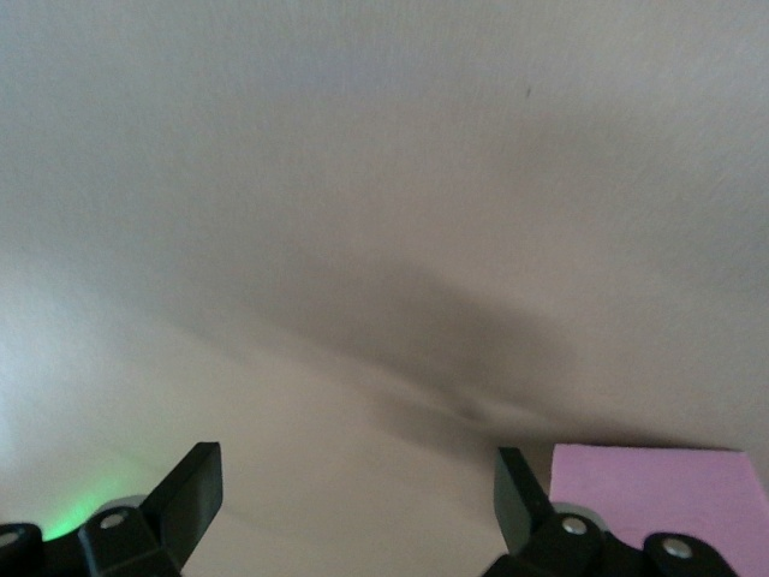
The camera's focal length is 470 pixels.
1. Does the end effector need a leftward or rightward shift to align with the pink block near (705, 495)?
right
